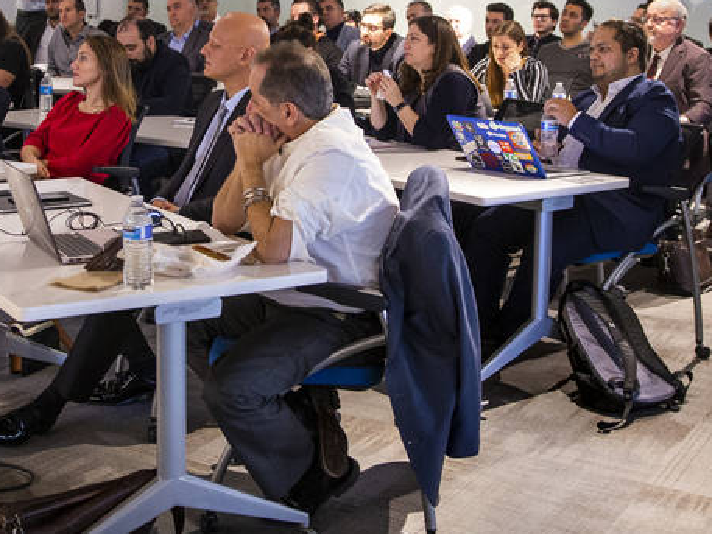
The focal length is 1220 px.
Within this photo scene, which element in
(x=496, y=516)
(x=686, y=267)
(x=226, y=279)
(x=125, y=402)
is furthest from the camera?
(x=686, y=267)

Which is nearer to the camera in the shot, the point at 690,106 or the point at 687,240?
the point at 687,240

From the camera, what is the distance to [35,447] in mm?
3888

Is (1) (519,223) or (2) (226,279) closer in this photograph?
(2) (226,279)

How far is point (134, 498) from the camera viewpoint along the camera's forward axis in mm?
2976

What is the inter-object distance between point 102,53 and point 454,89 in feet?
5.36

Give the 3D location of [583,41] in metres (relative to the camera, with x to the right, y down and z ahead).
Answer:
(1.67, -1.66, 8.91)

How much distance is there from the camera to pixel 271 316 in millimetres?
3310

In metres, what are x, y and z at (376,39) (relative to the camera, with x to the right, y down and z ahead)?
(0.15, -1.67, 8.86)

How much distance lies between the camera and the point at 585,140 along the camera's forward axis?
185 inches

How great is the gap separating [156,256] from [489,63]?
14.6ft

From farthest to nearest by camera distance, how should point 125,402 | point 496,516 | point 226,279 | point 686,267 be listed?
1. point 686,267
2. point 125,402
3. point 496,516
4. point 226,279

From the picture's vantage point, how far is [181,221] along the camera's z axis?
11.9 ft

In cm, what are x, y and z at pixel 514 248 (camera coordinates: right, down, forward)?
(65, -8, 498)

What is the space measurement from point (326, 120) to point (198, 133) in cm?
151

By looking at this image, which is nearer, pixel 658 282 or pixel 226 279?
pixel 226 279

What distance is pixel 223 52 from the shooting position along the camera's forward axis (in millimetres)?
4264

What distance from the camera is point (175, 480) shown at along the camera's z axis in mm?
3021

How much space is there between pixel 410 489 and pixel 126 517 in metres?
1.01

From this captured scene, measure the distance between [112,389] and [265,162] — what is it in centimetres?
136

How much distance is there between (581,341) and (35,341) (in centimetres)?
201

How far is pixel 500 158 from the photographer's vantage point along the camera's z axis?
15.3 ft

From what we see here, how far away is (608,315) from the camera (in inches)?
178
